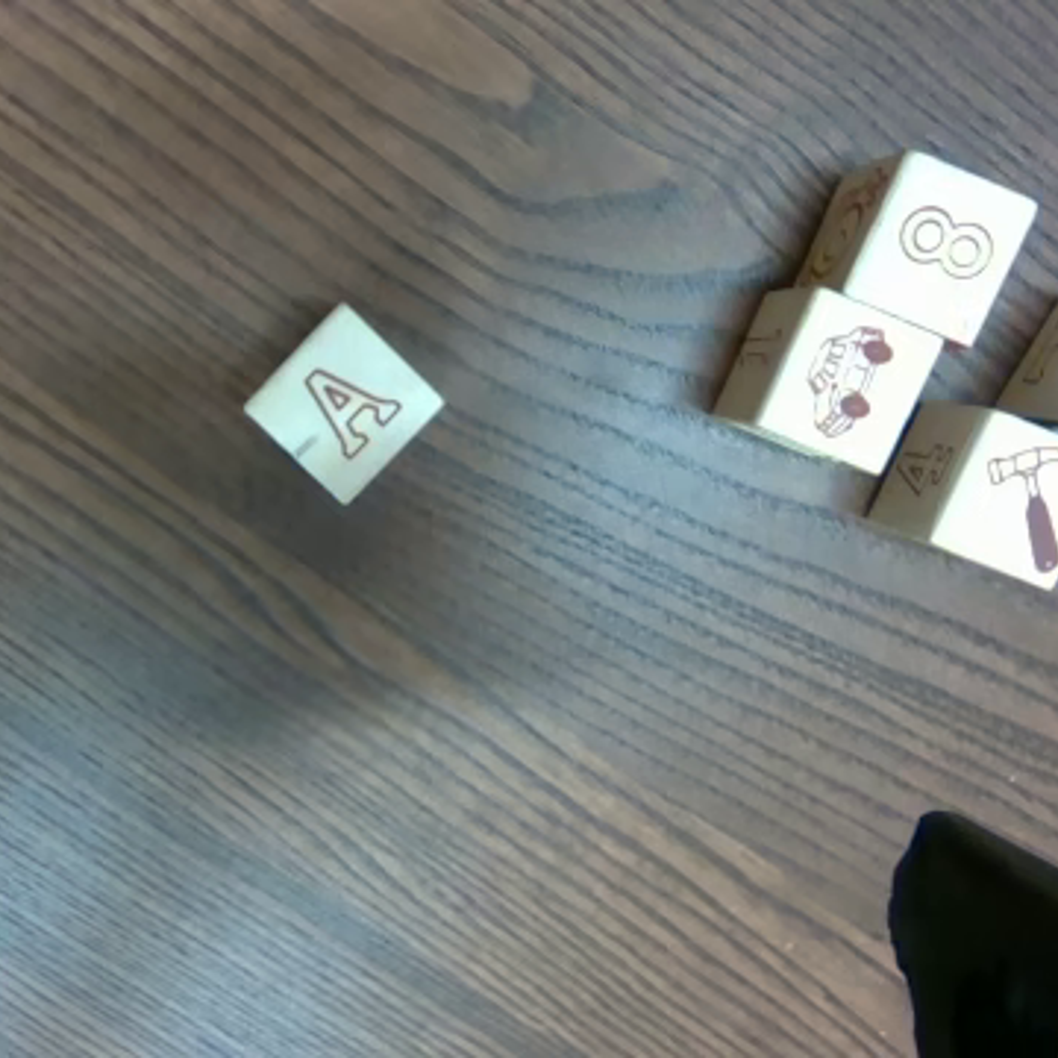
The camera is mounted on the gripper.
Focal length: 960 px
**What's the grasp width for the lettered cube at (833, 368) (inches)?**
1.4 in

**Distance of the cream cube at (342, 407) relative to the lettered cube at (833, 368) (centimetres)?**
10.0 cm

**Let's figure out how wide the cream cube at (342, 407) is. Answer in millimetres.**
29 mm

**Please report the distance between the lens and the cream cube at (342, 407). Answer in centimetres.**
19.4 cm

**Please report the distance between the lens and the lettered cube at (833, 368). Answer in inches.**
7.6 in

